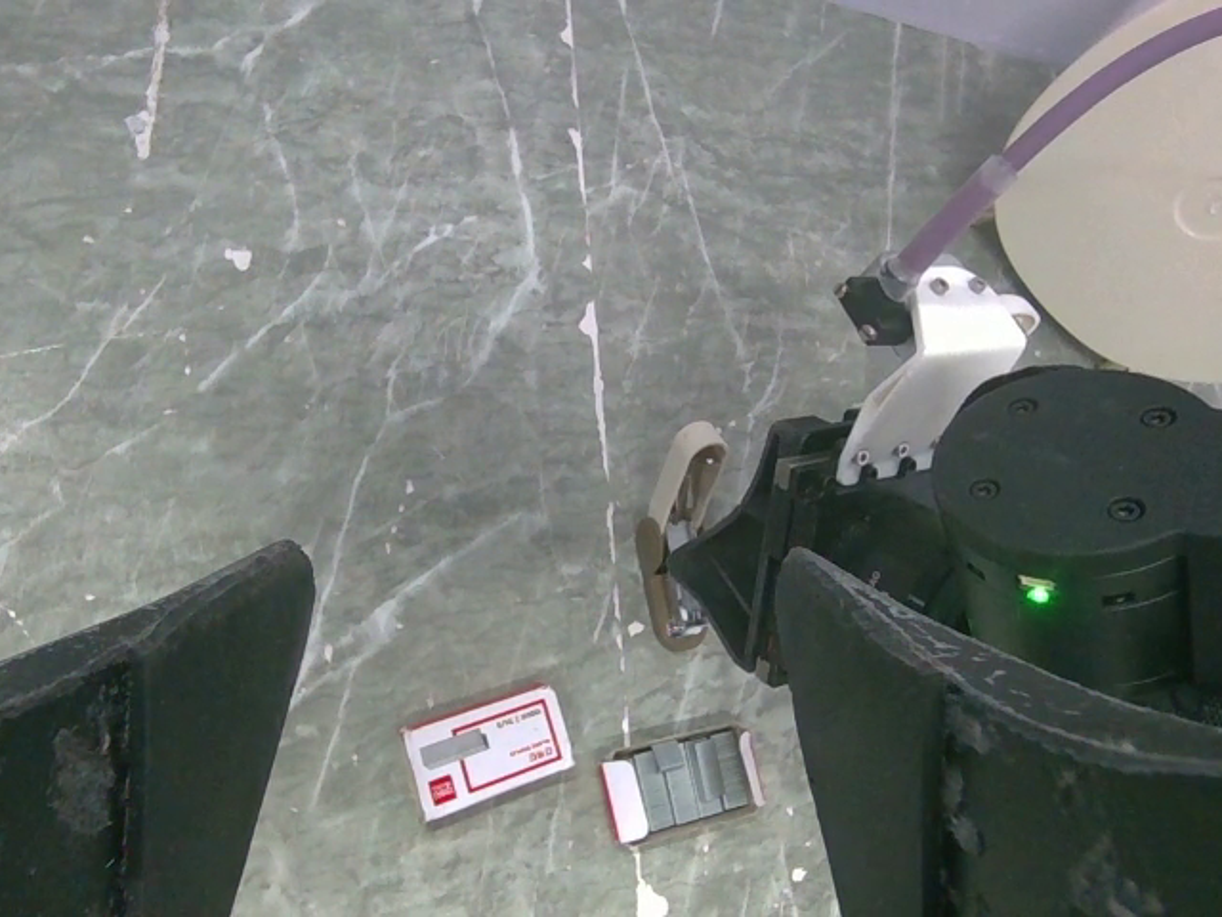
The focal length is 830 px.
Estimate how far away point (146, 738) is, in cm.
9.2
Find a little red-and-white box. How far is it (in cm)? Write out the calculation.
Pixel: (489, 749)
Endpoints: (414, 776), (565, 728)
Size in the image = √((565 - 414)² + (776 - 728)²) = 158 px
Actual size ≈ 6.7 cm
Distance = focal length × actual size / size in the image = 830 × 6.7 / 158 = 35.2 cm
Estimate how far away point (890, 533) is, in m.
0.271
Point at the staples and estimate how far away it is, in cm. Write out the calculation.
Pixel: (694, 780)
Endpoints: (668, 737), (694, 823)
Size in the image = √((694 - 668)² + (823 - 737)²) = 90 px
Actual size ≈ 4.0 cm
Distance = focal length × actual size / size in the image = 830 × 4.0 / 90 = 36.9 cm
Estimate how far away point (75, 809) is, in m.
0.079
